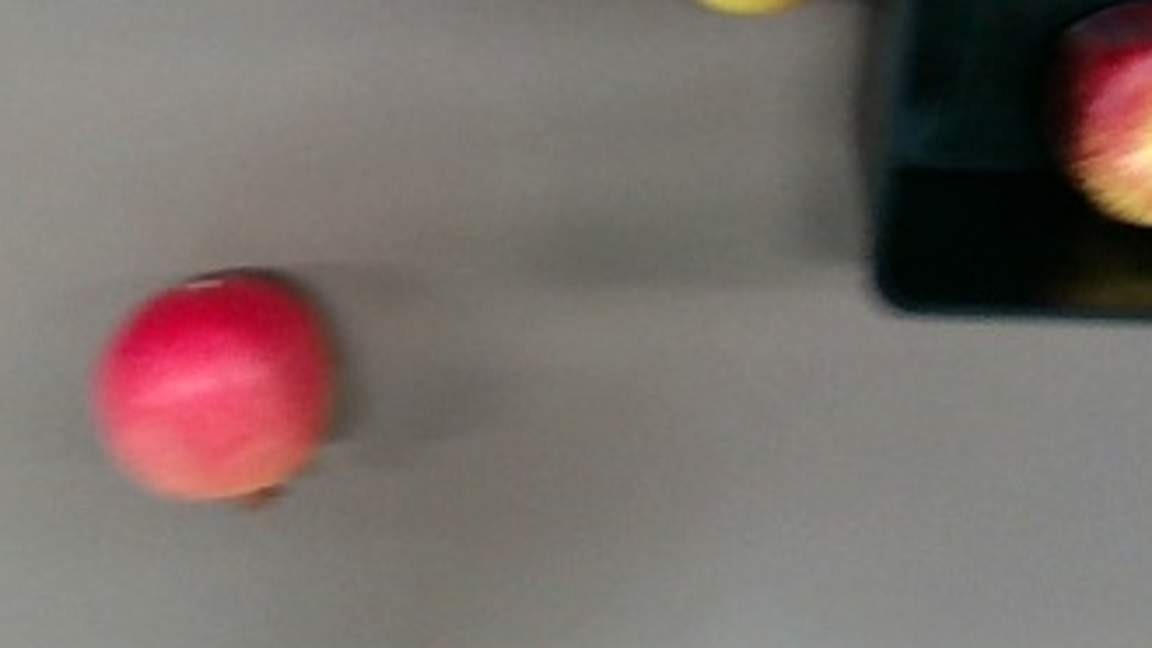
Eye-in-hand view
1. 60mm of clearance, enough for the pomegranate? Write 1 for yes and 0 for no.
0
